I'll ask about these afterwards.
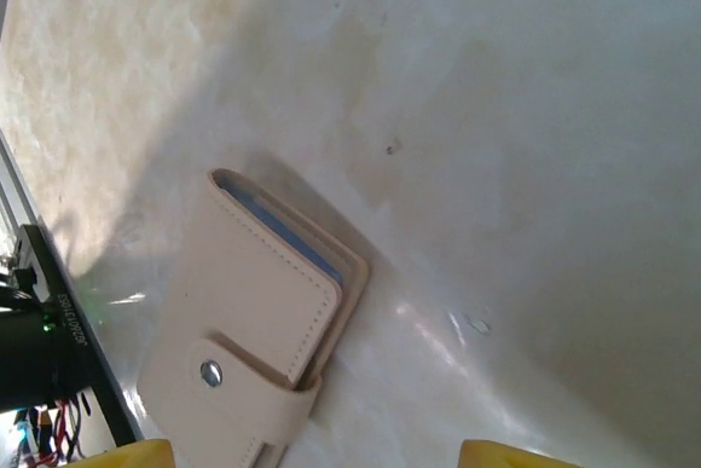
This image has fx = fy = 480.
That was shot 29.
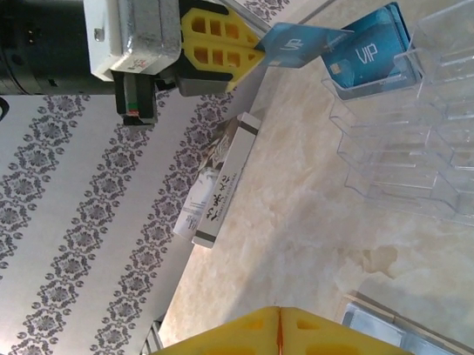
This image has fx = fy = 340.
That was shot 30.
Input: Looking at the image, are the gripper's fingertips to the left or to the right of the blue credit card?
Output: left
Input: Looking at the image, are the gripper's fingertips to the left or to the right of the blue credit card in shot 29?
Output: right
